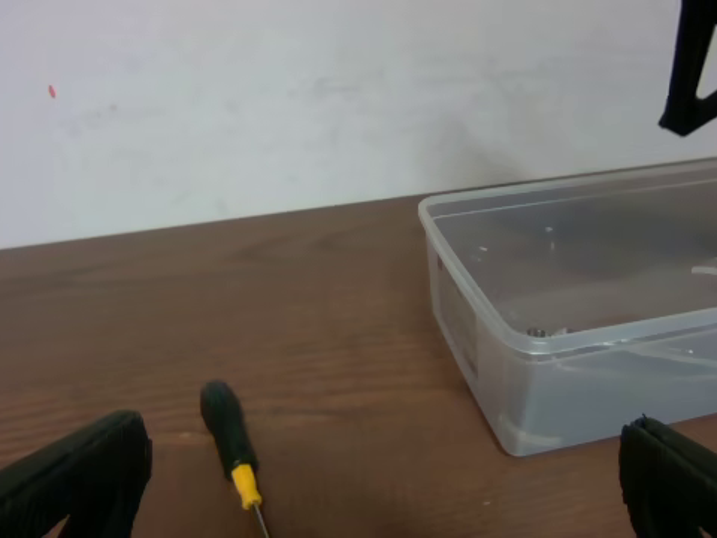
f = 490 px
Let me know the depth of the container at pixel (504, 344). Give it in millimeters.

232 millimeters

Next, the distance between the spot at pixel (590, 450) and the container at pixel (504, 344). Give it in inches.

4.5 inches

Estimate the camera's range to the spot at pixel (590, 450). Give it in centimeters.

28.5 centimeters

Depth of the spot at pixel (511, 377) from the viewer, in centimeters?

24.8 centimeters

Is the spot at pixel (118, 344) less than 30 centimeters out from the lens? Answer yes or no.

No

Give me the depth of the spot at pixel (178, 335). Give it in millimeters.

415 millimeters

